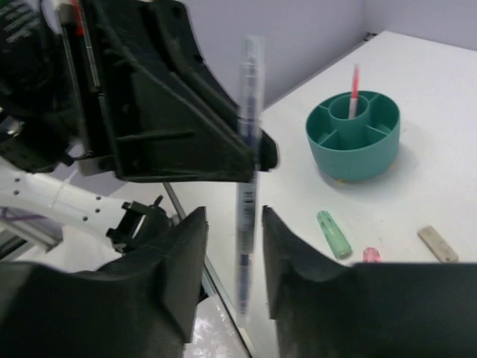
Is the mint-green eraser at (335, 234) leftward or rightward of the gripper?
right

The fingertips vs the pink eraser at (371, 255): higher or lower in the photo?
higher

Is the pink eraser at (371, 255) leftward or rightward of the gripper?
right

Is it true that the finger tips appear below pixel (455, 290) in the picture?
no

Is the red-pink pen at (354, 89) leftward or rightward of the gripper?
right

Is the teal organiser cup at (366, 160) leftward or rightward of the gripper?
right

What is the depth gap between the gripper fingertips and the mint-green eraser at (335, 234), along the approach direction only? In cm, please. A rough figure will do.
14 cm

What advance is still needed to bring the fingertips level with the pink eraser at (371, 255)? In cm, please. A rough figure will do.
10 cm

